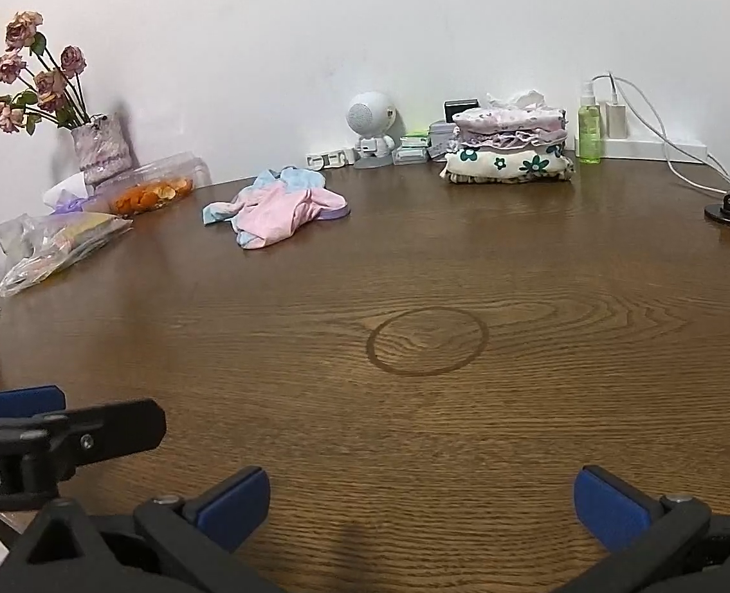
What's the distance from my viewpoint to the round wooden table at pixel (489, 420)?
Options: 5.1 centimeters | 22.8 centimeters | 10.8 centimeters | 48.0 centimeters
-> 22.8 centimeters
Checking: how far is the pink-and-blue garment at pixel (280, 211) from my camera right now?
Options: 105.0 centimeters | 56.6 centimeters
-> 56.6 centimeters
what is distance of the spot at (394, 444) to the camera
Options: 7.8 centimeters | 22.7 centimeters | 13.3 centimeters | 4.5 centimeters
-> 22.7 centimeters
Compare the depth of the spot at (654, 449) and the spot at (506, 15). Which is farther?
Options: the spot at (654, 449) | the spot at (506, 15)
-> the spot at (506, 15)
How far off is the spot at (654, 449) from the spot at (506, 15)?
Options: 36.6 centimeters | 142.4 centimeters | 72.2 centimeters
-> 72.2 centimeters
